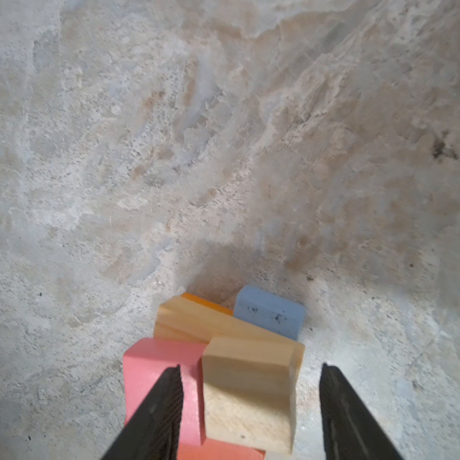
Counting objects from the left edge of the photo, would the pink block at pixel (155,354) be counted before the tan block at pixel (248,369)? yes
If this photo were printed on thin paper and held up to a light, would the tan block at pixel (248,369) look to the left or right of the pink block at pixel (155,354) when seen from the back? left
